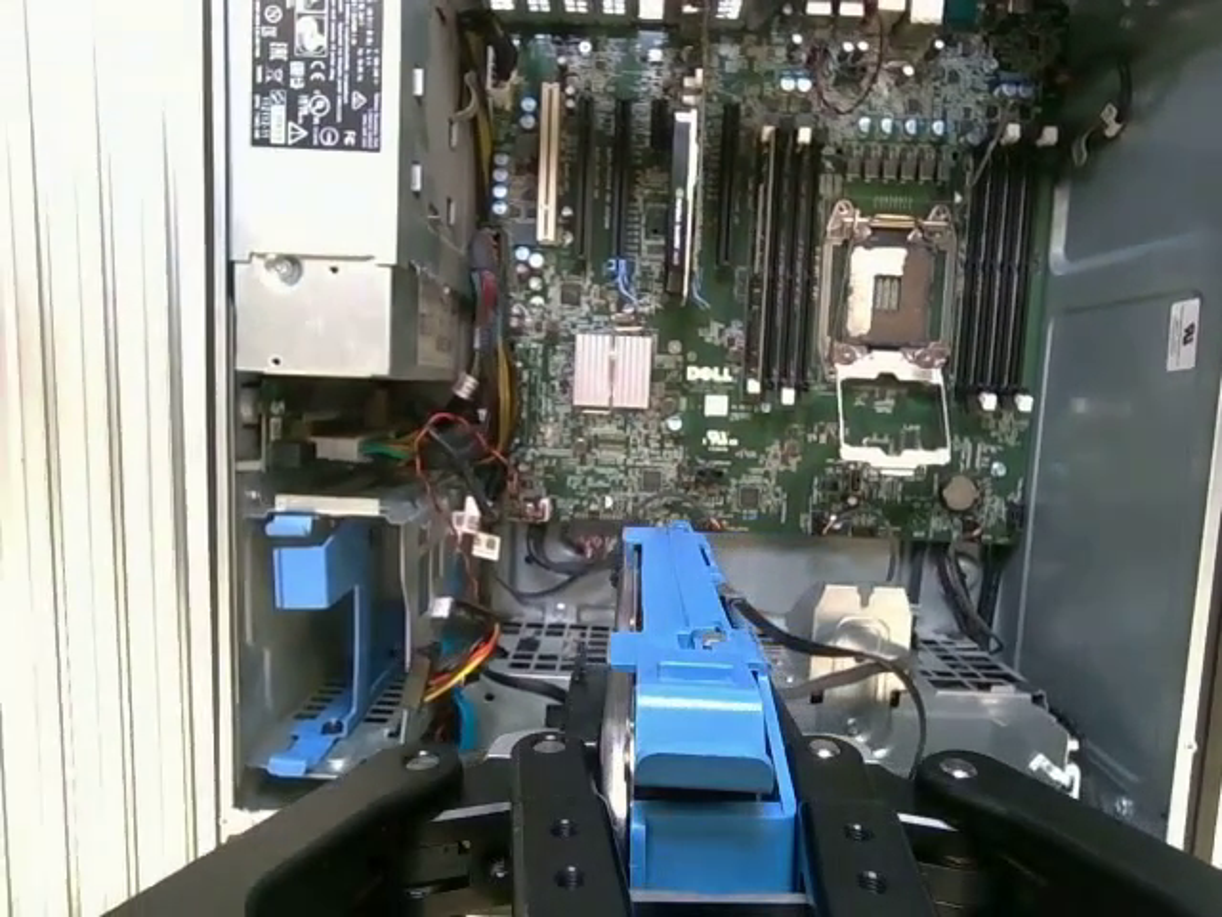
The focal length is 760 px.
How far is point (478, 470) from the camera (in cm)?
40.1
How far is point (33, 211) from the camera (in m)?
0.456
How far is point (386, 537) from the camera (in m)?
0.392
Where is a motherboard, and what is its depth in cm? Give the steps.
Location: (774, 230)
Opposite edges: (508, 253), (1037, 278)
Size in pixels = √((1037 - 508)² + (278 - 253)²) = 530 px
Physical size ≈ 30.9 cm
Depth = focal length · physical size / size in pixels = 760 · 30.9 / 530 = 44.3 cm
